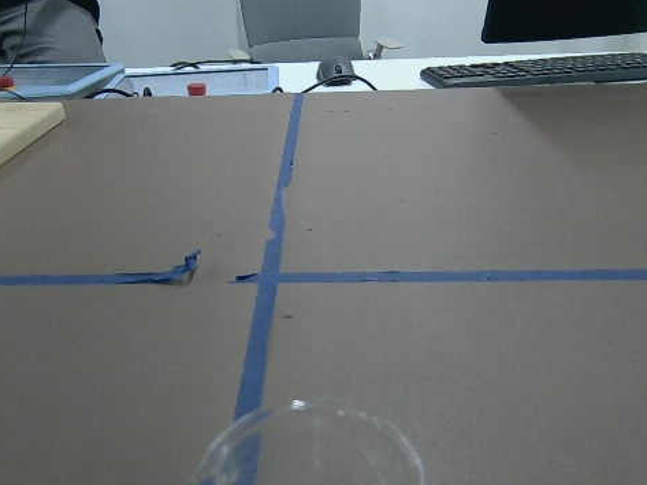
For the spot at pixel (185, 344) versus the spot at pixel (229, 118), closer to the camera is the spot at pixel (185, 344).
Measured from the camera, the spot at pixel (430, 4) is 248.1 centimeters away.
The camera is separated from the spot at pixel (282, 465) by 22.3 centimeters.
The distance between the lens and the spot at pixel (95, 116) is 62.8 centimeters.
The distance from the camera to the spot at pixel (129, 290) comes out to 32.9 centimeters.
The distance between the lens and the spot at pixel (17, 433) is 23.5 centimeters.
